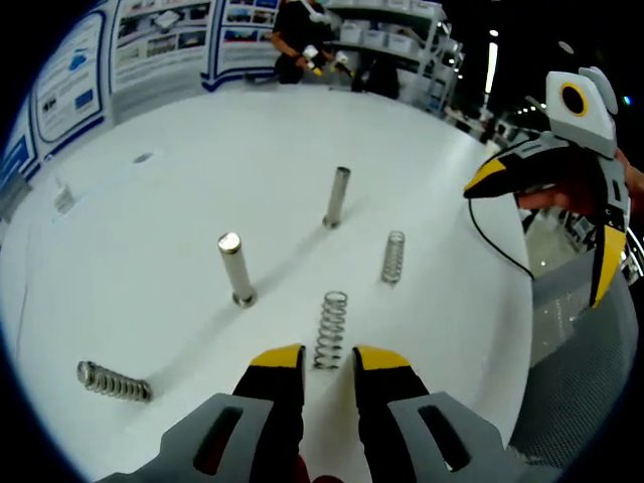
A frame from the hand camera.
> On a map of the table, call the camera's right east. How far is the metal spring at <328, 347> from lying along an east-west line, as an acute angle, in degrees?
81 deg
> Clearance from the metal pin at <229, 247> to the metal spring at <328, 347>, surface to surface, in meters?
0.05 m
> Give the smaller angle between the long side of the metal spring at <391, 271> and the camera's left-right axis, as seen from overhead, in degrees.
71 deg
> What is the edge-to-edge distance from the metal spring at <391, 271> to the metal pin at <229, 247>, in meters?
0.10 m
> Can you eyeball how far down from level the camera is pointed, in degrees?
47 deg
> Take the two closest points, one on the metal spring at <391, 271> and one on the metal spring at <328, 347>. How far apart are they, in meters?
0.03 m
